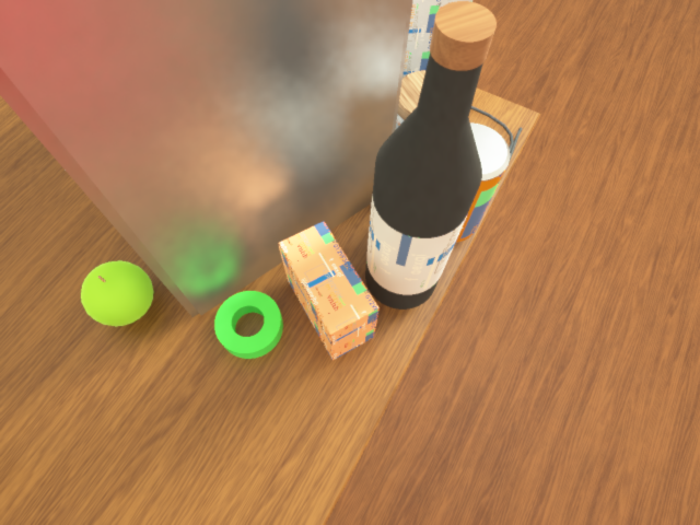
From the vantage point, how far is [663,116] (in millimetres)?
1812

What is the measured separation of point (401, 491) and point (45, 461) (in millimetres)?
1002

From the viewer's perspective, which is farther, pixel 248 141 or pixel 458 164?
pixel 248 141

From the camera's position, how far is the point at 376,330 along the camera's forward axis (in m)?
0.474

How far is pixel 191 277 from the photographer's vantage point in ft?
1.365

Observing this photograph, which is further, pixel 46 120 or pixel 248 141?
pixel 248 141

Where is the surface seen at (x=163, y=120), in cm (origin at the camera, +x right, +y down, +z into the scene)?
(-10.8, -8.2, 27.4)

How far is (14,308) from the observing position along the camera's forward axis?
1.580ft

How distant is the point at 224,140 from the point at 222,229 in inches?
3.72

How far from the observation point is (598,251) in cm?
155.1

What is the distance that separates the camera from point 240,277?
0.472m

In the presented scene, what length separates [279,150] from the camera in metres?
0.363

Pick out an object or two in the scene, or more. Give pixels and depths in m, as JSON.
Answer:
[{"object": "bottle", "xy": [429, 165], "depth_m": 0.296}, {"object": "box", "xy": [329, 290], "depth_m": 0.402}]

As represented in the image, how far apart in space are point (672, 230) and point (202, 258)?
66.78 inches

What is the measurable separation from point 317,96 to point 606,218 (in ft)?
5.082

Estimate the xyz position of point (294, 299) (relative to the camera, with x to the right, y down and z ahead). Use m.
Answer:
(-0.057, 0.038, 0.489)

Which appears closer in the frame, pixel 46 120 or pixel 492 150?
pixel 46 120

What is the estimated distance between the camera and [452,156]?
29.2 centimetres
